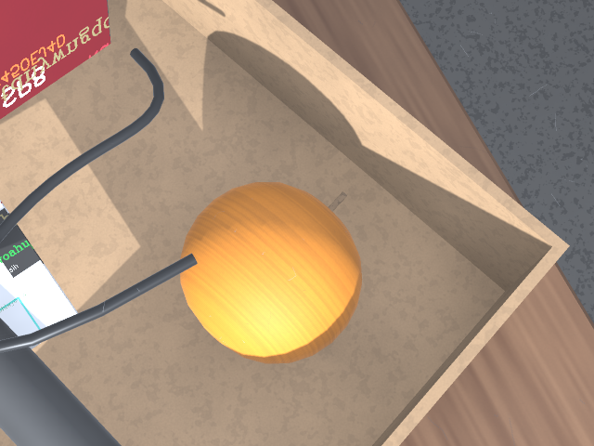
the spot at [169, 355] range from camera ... 38 centimeters
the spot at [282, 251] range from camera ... 33 centimeters
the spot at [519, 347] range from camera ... 39 centimeters
